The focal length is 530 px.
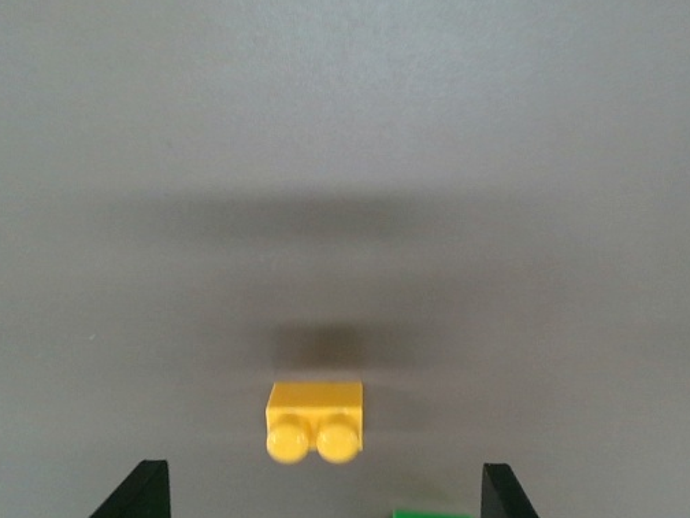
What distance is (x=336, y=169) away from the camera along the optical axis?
0.34 metres

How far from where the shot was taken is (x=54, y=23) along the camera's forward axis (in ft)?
1.04

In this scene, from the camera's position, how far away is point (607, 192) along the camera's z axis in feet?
1.11

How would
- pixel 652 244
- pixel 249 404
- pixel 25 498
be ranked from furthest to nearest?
pixel 25 498 → pixel 249 404 → pixel 652 244

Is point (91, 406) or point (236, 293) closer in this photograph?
point (236, 293)

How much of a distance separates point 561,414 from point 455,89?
9.54 inches

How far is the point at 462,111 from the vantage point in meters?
0.33

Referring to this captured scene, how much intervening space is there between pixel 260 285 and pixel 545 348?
203 millimetres

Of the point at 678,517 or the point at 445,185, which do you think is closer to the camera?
the point at 445,185

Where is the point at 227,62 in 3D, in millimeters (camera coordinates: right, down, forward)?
(-70, -117, 322)

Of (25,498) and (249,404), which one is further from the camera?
(25,498)

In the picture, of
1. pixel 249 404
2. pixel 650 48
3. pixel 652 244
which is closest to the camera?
pixel 650 48

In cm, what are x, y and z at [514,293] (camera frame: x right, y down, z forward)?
(11.5, 2.4, 35.7)

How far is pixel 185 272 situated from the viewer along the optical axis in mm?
357

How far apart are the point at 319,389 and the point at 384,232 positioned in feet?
0.39

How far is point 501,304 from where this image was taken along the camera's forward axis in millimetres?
359

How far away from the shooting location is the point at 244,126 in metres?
0.33

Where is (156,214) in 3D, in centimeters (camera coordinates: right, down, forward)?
(-12.1, -2.9, 34.7)

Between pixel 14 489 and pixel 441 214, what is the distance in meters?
0.38

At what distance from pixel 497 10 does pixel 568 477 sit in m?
0.33

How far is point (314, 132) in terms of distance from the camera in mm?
332

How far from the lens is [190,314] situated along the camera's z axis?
365 millimetres

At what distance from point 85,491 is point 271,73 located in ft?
1.11
